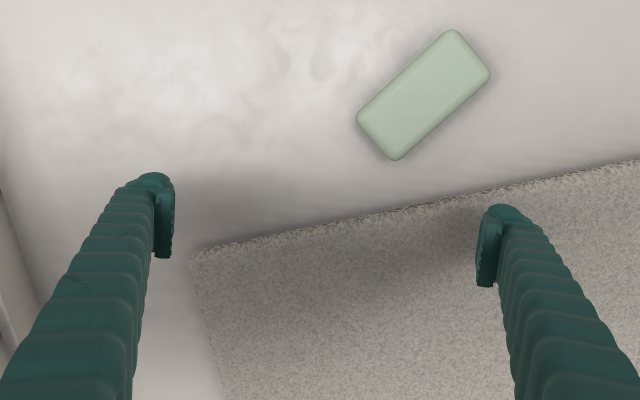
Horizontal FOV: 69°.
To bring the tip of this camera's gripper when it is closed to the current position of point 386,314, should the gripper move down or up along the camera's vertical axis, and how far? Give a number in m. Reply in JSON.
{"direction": "down", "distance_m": 0.078}

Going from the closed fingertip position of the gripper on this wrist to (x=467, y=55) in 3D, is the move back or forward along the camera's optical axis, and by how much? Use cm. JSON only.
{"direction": "forward", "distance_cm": 3.7}

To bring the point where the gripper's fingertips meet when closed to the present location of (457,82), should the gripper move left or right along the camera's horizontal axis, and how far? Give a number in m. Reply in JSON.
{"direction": "right", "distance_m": 0.097}

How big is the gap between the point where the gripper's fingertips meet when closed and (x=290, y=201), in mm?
90

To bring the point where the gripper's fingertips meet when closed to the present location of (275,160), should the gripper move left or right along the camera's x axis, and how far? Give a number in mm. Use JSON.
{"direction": "left", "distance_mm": 40}

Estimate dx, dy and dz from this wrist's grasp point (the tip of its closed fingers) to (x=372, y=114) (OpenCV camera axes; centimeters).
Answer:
(3.5, -7.9, 4.6)

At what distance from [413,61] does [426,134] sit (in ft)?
0.18

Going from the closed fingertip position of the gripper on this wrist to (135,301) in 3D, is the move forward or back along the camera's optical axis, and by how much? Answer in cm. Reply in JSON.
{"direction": "back", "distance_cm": 16.7}

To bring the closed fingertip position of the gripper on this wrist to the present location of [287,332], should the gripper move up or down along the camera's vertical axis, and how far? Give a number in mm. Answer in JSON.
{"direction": "down", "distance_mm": 94}

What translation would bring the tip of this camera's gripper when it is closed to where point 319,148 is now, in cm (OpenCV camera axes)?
(-0.5, -5.7, 7.6)

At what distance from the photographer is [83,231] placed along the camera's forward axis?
39.4cm

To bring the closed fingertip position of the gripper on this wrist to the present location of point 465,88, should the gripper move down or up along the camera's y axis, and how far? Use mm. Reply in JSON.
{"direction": "up", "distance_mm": 97}

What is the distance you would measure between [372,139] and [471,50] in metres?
0.10

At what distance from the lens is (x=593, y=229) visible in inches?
14.42

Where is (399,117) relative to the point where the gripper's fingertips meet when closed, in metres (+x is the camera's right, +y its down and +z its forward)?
(0.055, -0.077, 0.047)

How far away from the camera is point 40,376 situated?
3.54 inches

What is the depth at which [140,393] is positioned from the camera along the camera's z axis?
16.67 inches

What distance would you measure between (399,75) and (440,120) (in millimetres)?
45

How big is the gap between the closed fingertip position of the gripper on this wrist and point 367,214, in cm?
9.3

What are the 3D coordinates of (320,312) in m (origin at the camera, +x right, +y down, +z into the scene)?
(0.000, 0.092, 0.382)
